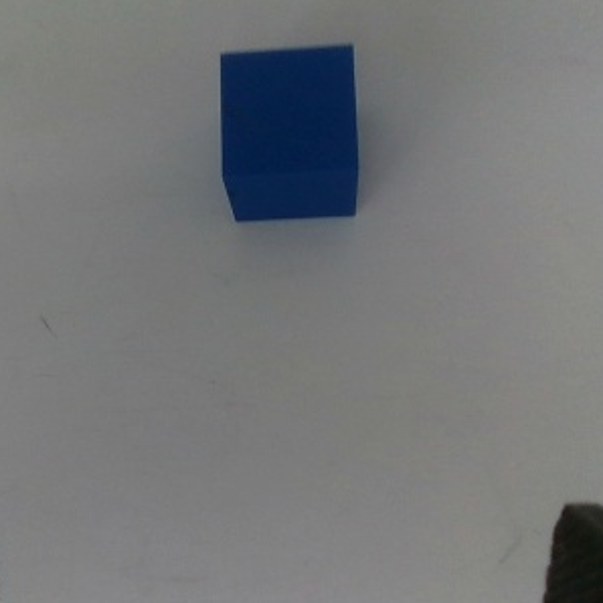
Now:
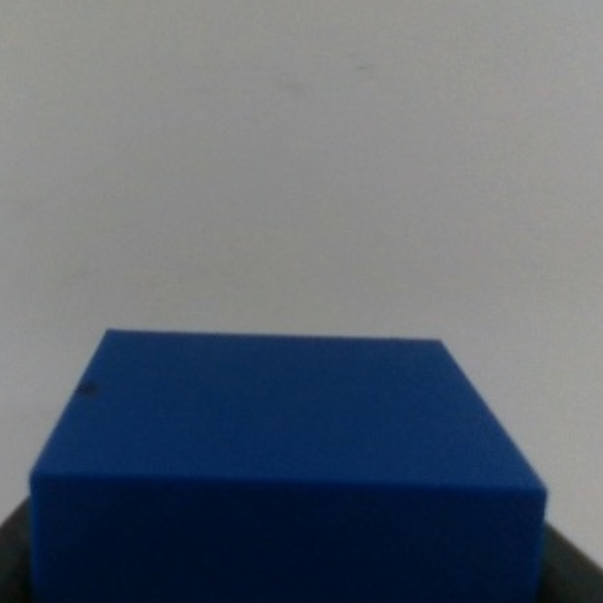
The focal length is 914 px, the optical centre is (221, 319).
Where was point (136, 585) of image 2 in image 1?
moved
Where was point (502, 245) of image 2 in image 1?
[399, 41]
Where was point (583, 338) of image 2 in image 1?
[477, 129]
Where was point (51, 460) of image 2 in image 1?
on the gripper
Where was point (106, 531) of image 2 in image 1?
moved
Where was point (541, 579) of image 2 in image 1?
on the gripper
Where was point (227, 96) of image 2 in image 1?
out of view
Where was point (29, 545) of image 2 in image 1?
on the gripper
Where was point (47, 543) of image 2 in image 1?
on the gripper
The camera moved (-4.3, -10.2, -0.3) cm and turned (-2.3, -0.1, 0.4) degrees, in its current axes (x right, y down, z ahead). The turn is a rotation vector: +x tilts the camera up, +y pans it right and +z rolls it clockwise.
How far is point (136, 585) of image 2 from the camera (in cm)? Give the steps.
In image 1: it moved, so can't triangulate
Estimated depth ≈ 10.8 cm
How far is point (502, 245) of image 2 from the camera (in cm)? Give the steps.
In image 1: (399, 41)
Lens distortion: small
With the camera's turn undone = (399, 41) rotated by (2.3, 0.1, -0.4) degrees = (401, -1)
Shift in y = -1 - 245 = -246 px
Pixels from centre = -1 - 319 = -320 px
Depth = (focal length · move down - pixels from centre · move ahead) / shift = (914 · (-10.2) - (-320) · (-0.3)) / (-246) = (-9322.8 - 96) / (-246) = -9418.8 / (-246) = 38.3 cm
